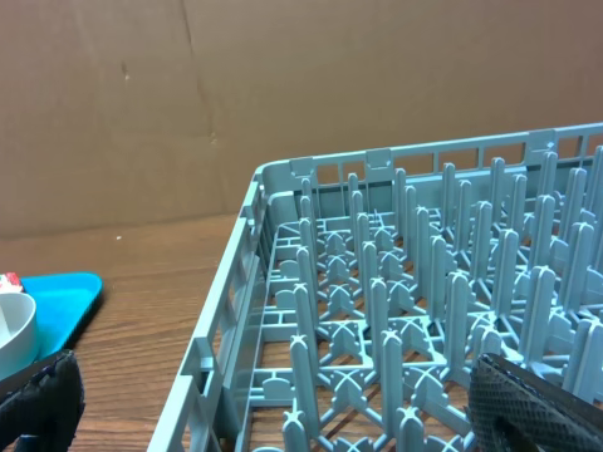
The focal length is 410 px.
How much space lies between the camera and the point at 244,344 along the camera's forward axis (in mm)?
290

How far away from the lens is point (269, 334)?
1.217ft

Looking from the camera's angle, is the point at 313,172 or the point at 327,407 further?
the point at 313,172

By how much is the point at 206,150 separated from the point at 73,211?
25.2 centimetres

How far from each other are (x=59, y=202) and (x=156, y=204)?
0.529 feet

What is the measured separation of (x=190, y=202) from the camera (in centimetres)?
62.8

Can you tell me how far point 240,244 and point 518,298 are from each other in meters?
0.239

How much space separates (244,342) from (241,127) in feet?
1.193

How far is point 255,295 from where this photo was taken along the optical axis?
36.0 cm

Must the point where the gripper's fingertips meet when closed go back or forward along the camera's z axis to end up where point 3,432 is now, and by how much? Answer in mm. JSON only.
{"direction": "back", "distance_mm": 29}

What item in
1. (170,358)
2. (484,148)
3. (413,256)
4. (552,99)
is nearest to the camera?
(170,358)

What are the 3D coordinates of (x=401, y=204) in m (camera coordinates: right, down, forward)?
(0.113, -0.025, 0.473)

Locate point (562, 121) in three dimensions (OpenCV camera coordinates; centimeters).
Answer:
(35.1, -14.2, 57.0)

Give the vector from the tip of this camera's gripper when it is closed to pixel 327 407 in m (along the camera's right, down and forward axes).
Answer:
(0.025, 0.098, 0.205)

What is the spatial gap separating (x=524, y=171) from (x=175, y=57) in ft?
1.492

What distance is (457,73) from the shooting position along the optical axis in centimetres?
54.3

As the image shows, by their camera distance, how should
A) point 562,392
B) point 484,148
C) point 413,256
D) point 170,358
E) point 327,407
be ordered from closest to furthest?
1. point 562,392
2. point 327,407
3. point 170,358
4. point 413,256
5. point 484,148

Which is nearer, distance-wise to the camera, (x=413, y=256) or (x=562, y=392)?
(x=562, y=392)

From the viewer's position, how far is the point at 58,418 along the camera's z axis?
82 millimetres

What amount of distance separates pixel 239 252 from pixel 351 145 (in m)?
0.335

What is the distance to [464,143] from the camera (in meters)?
0.484

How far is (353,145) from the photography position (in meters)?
0.587

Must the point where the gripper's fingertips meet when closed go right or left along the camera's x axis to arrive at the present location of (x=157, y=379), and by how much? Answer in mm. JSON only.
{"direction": "left", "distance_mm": 117}

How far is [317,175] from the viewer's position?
20.46 inches

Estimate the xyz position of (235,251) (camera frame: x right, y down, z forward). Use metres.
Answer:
(-0.047, 0.018, 0.287)

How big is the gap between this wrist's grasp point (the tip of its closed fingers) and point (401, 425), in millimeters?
172
